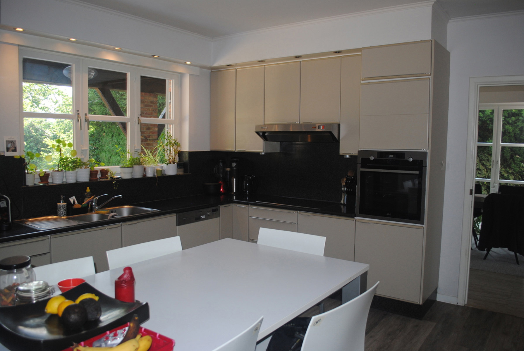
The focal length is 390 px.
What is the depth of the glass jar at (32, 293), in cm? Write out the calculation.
Edges: (15, 294), (54, 288)
Real span ≈ 16.5 cm
Span in the image = √((54 − 15)² + (294 − 288)²) = 39 px
Distance from the camera = focal length × real span / span in the image = 390 × 16.5 / 39 = 165.0 cm
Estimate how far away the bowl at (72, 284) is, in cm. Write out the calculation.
Edges: (60, 290), (83, 279)
Real span ≈ 12.0 cm
Span in the image = √((83 − 60)² + (290 − 279)²) = 25 px
Distance from the camera = focal length × real span / span in the image = 390 × 12.0 / 25 = 187.2 cm
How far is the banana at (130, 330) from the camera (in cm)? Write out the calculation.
Edges: (136, 314), (121, 343)
Real span ≈ 11.2 cm
Span in the image = √((136 − 121)² + (343 − 314)²) = 33 px
Distance from the camera = focal length × real span / span in the image = 390 × 11.2 / 33 = 132.4 cm
